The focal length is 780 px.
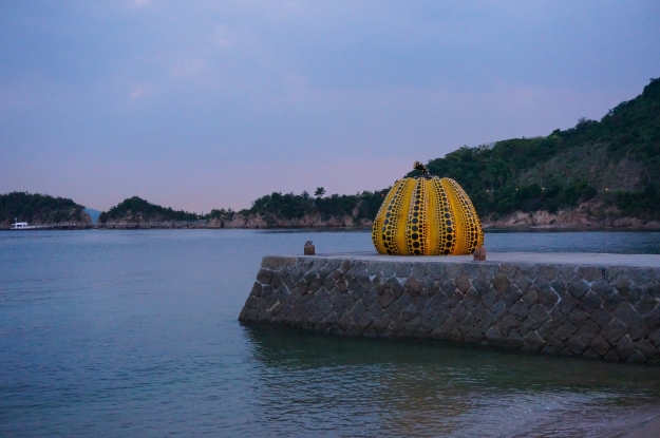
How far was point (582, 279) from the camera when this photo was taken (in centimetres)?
1447

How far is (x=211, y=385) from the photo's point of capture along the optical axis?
1370cm

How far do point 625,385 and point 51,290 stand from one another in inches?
1039

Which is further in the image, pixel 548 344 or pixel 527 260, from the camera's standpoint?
pixel 527 260

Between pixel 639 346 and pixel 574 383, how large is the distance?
5.53ft

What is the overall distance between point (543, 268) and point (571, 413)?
430 cm

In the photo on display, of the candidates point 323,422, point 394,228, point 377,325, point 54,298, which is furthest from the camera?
point 54,298

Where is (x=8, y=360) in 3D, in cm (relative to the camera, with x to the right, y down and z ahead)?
(-671, 296, 1636)

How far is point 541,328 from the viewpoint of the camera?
585 inches

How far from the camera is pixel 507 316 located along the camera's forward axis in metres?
15.3

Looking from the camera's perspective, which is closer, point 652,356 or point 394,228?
point 652,356

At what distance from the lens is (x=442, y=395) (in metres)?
12.5

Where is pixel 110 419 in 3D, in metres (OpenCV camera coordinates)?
(-3.27, 2.99, 11.66)

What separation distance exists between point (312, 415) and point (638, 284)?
251 inches

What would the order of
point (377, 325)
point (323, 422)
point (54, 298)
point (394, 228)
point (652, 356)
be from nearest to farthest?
point (323, 422) → point (652, 356) → point (377, 325) → point (394, 228) → point (54, 298)

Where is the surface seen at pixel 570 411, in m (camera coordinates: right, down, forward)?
(3.48, 2.77, 11.30)

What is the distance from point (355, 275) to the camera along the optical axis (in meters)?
17.6

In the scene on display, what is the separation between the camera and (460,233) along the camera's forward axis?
2052 cm

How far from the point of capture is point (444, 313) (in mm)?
16109

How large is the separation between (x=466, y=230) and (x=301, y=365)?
24.2 feet

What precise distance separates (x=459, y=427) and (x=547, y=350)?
465 centimetres

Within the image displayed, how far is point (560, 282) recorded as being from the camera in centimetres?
1471

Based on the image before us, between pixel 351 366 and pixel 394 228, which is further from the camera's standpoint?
pixel 394 228
